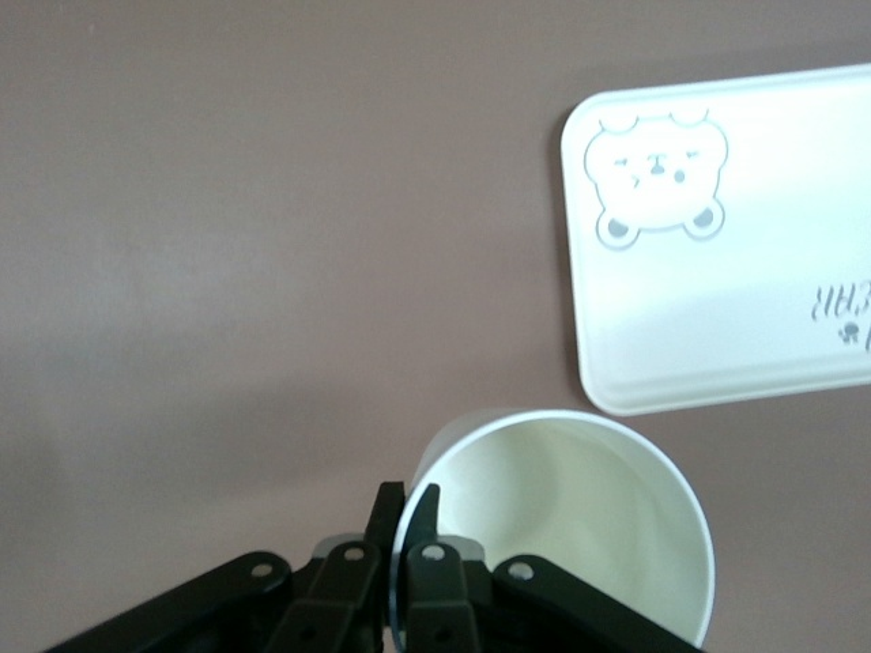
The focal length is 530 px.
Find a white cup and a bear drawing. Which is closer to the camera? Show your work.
White cup: at (564, 486), depth ≈ 19.9 cm
Bear drawing: at (655, 169), depth ≈ 36.4 cm
Comparison: 19.9 < 36.4
Answer: white cup
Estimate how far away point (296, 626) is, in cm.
9.0
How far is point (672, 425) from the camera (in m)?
0.391
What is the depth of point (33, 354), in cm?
36.3
